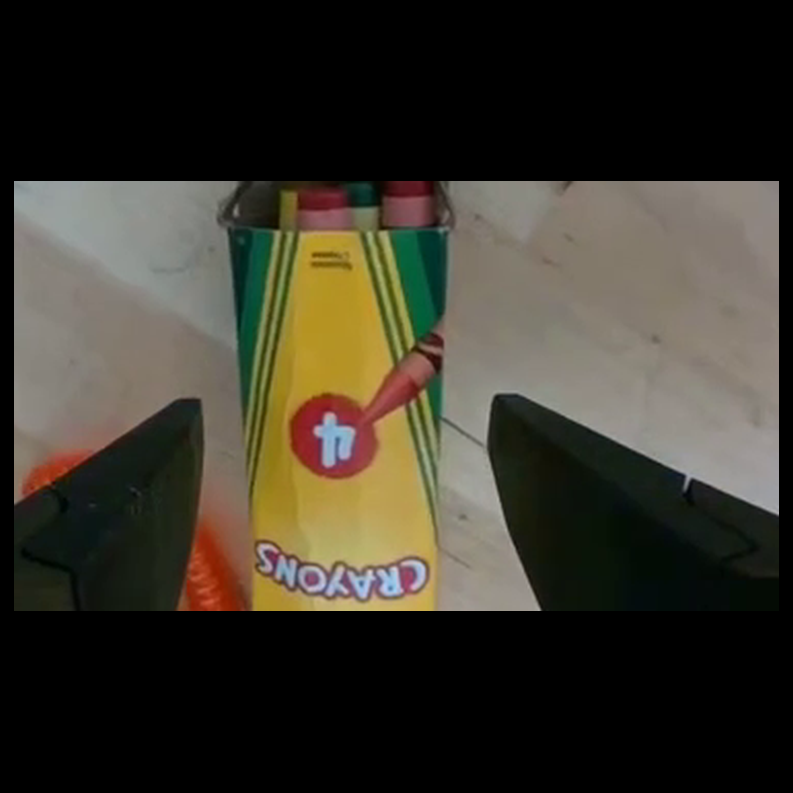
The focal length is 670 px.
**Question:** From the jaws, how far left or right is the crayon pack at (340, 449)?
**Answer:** left by 4 mm

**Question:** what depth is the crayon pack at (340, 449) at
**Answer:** 109 mm

